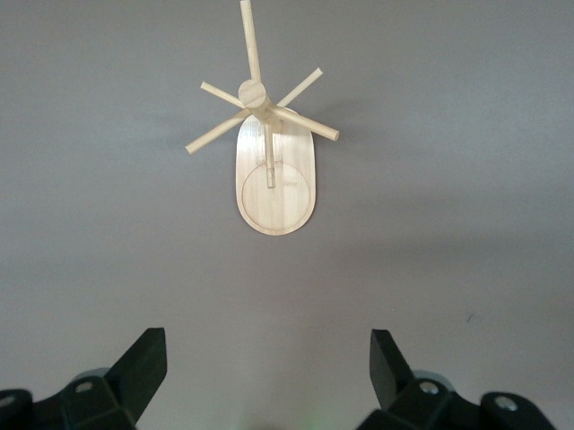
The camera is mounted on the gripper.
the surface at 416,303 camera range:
64 cm
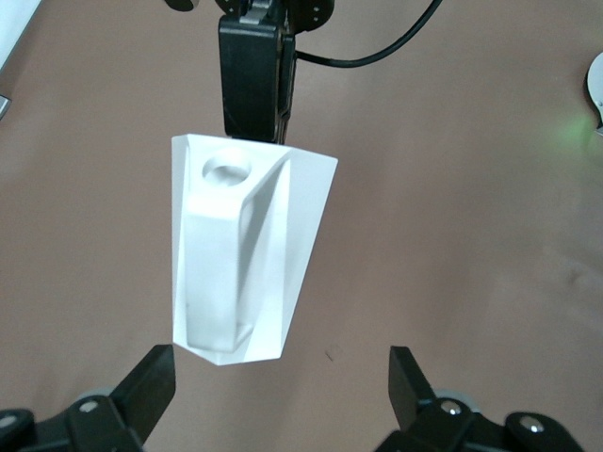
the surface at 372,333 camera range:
60 cm
